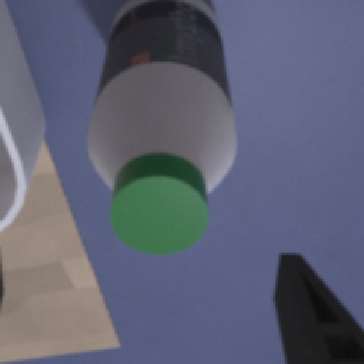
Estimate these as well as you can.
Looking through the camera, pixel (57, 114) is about 33.5 centimetres away.
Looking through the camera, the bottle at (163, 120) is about 21.3 centimetres away.
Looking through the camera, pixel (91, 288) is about 40.3 centimetres away.
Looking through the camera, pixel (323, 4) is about 30.2 centimetres away.
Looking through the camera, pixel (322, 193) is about 36.4 centimetres away.
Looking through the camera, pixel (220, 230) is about 37.9 centimetres away.
